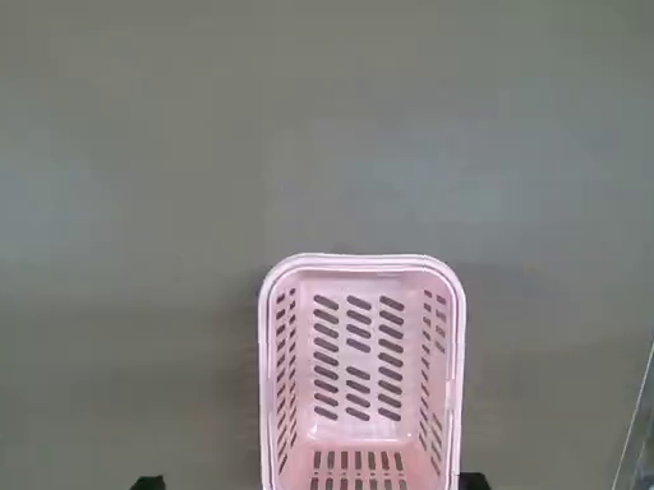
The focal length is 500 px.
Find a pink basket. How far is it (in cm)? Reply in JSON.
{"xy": [363, 331], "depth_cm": 63.0}
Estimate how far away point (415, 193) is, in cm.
60.9
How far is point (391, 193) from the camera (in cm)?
60.9
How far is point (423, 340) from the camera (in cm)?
60.4
